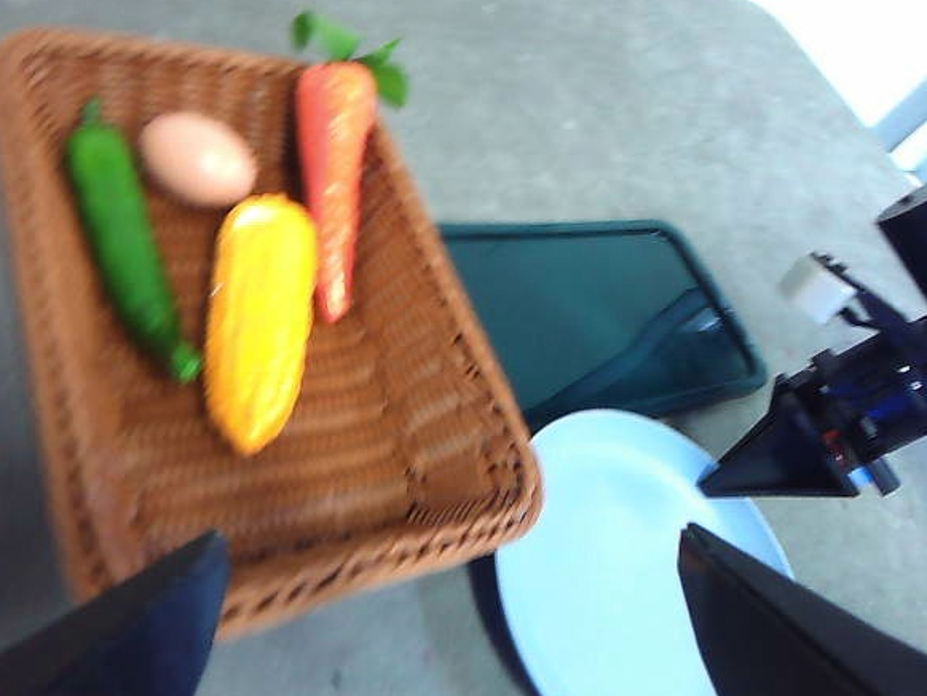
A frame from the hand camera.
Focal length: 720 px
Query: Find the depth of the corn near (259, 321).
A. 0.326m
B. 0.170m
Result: A
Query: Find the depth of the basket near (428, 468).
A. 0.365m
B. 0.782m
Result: A
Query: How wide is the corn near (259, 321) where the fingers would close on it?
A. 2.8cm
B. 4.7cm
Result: B
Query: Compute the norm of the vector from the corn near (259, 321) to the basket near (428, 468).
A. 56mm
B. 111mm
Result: B
